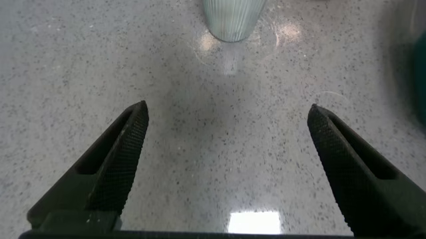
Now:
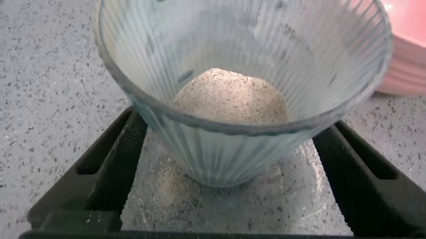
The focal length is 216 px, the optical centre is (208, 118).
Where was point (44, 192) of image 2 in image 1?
[150, 45]
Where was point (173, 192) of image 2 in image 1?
[209, 45]
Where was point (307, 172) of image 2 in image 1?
[273, 37]
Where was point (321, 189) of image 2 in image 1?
[278, 44]
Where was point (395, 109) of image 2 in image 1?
[327, 6]
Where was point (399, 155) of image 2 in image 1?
[321, 30]
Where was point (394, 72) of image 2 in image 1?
out of view
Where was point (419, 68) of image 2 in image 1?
out of view
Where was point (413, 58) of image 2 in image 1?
out of view
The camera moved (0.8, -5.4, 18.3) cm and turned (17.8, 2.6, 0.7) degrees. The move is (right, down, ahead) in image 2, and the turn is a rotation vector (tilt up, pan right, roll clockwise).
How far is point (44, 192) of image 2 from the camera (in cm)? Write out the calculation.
Match in image 1: (150, 45)
Lens distortion: small
Without the rotation = (150, 45) rotated by (-17.8, -2.6, -0.7) degrees = (142, 115)
Disparity in x = 142 − 44 = 98 px
Pixels from centre = 142 − 208 = -66 px
Depth = (focal length × move right − pixels from centre × move ahead) ÷ disparity = (216 × 0.8 − (-66) × 18.3) ÷ 98 = (172.8 − (-1207.8)) ÷ 98 = 1380.6 ÷ 98 = 14.1 cm
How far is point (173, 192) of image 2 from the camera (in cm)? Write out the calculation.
Match in image 1: (209, 45)
Lens distortion: small
Without the rotation = (209, 45) rotated by (-17.8, -2.6, -0.7) degrees = (199, 115)
Disparity in y = 115 − 192 = -77 px
Pixels from centre = 115 − 118 = -3 px
Depth = (focal length × move down − pixels from centre × move ahead) ÷ disparity = (216 × (-5.4) − (-3) × 18.3) ÷ (-77) = (-1166.4 − (-54.9)) ÷ (-77) = -1111.5 ÷ (-77) = 14.4 cm
